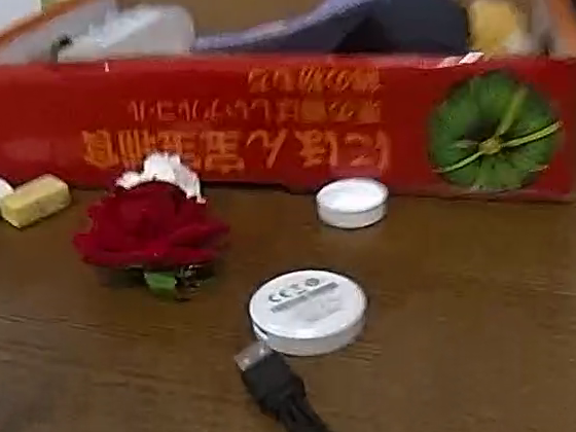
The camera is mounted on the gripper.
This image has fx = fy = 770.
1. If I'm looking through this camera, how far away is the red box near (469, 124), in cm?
32.3 cm.
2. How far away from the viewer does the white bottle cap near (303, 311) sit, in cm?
26.7 cm.
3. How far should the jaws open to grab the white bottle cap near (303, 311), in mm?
41 mm.
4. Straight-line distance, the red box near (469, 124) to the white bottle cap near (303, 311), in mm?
120 mm.
